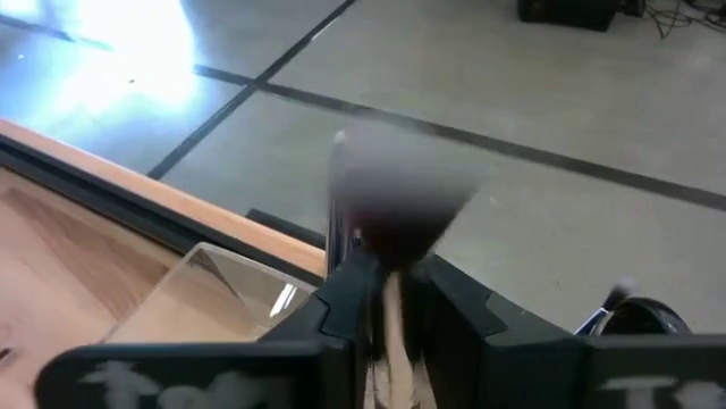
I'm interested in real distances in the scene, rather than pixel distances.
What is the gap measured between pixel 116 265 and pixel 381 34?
83.19 inches

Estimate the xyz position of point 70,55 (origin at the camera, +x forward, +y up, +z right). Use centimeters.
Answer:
(220.8, 88.2, -175.2)

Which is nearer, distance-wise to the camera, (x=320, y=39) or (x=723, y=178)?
(x=723, y=178)

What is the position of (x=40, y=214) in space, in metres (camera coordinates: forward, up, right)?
(0.265, -0.009, -0.233)

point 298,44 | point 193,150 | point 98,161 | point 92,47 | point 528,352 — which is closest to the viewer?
point 528,352

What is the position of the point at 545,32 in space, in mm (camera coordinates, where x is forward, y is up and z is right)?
(1983, 914, 1000)

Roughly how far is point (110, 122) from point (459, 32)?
185.8 cm

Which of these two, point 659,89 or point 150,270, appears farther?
point 659,89

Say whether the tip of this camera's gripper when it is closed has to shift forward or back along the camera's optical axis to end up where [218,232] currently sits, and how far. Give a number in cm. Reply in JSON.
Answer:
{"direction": "forward", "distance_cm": 11.4}

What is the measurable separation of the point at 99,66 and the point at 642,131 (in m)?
2.751

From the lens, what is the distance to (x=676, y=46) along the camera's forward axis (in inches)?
71.85

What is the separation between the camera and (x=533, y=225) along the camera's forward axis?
1.230 metres

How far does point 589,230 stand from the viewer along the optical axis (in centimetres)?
120.3

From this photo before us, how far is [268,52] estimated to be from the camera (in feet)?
6.715

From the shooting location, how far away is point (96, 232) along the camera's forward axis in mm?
251

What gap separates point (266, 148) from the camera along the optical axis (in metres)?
1.552

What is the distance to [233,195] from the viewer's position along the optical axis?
1398 mm

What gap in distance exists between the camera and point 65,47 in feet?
7.476

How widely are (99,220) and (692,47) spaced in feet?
8.262

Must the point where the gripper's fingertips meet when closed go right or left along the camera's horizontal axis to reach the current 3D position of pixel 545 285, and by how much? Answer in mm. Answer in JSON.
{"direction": "right", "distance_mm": 541}

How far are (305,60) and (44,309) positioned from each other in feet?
6.340

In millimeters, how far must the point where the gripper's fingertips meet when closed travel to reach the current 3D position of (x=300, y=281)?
103

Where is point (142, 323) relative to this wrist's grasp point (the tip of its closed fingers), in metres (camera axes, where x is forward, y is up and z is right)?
(0.098, -0.051, -0.134)

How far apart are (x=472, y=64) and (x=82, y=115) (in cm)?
195.4

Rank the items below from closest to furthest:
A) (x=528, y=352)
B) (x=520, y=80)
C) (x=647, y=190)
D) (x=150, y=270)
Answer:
(x=528, y=352) < (x=150, y=270) < (x=647, y=190) < (x=520, y=80)

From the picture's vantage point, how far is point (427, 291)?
0.281ft

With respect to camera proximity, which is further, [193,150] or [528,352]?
[193,150]
